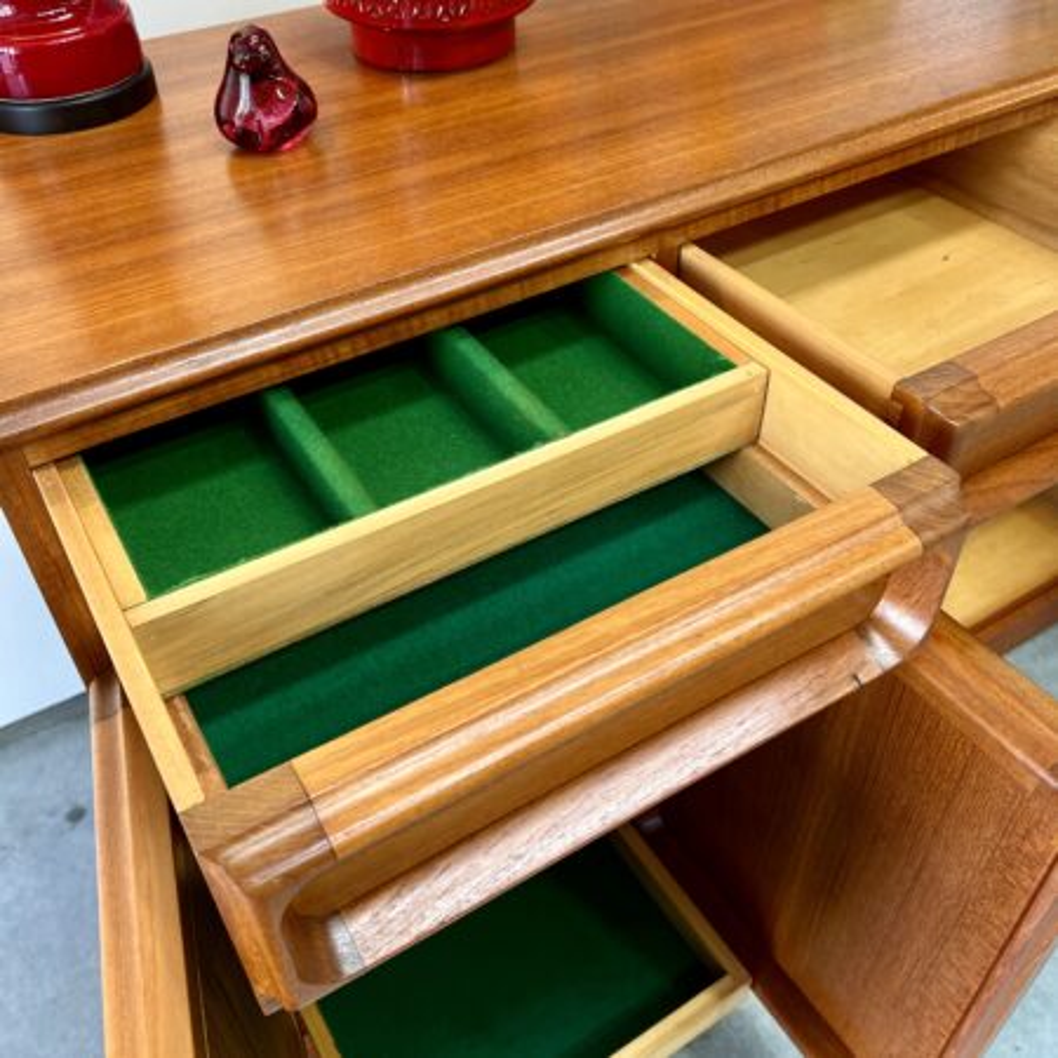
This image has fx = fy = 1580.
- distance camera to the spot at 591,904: 1.305m
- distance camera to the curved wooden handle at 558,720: 0.770m
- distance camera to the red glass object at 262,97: 1.023m
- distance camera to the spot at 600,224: 0.980m
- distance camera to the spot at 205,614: 0.841m
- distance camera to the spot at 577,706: 0.774m
